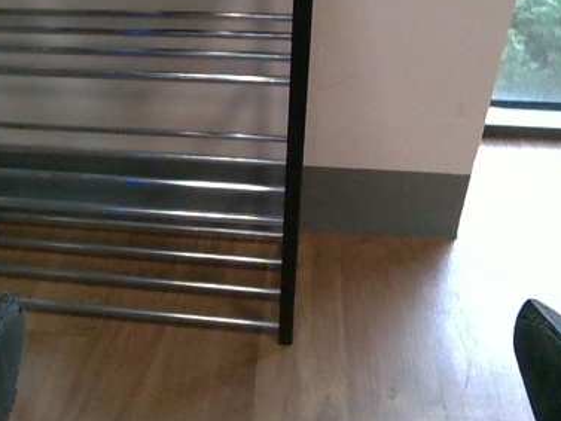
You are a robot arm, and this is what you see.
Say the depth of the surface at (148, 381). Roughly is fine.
Looks like 71cm.

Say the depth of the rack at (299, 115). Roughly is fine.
Looks like 59cm.

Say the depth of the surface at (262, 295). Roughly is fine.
Looks like 83cm.

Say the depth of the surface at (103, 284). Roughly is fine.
Looks like 84cm.

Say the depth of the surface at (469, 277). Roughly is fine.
Looks like 88cm.

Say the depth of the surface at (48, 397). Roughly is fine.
Looks like 69cm.

